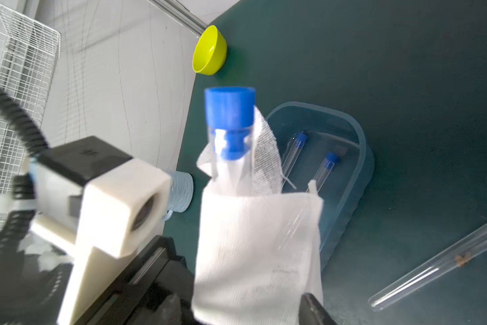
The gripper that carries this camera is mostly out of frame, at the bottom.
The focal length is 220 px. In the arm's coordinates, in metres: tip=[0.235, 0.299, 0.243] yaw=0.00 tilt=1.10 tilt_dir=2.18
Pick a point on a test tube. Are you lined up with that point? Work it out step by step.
Test tube: at (392, 294)
Where the gripper would land if lowered vertically: (398, 288)
Offset right in the image: about -0.008 m
Offset up in the image: about -0.006 m
Image right, in the arm's axes = (cos(yaw), sin(yaw)) = (cos(0.00), sin(0.00)) = (1.000, 0.000)
Image up, in the arm's axes = (-sin(yaw), cos(yaw)) = (0.000, 1.000)
Move = offset right * image right + offset up * image up = -0.008 * (1.000, 0.000) + (-0.006) * (0.000, 1.000) = (-0.008, -0.006) m
Goal = tip + move = (0.235, 0.299) + (-0.008, -0.006) = (0.227, 0.293) m
Length of the move = sqrt((-0.008)^2 + (-0.006)^2) = 0.010 m
Lined up (within 0.02 m)? 0.010 < 0.02, so yes
